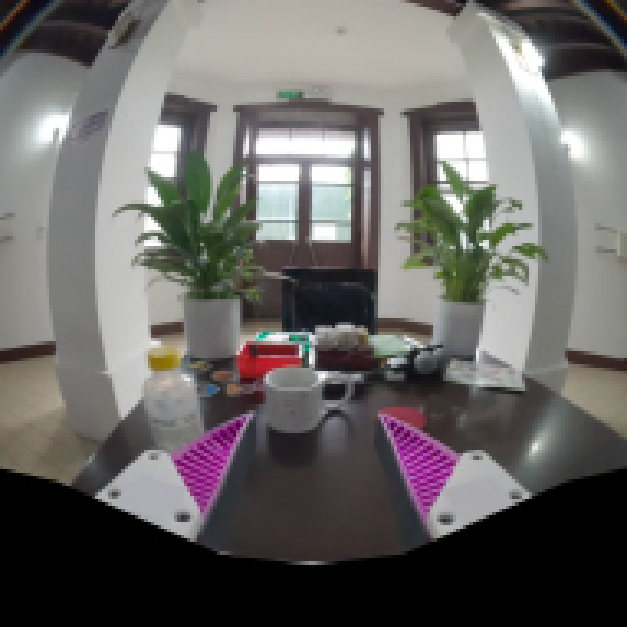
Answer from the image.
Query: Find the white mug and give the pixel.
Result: <293, 398>
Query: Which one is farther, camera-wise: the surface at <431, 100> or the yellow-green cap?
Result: The surface at <431, 100>.
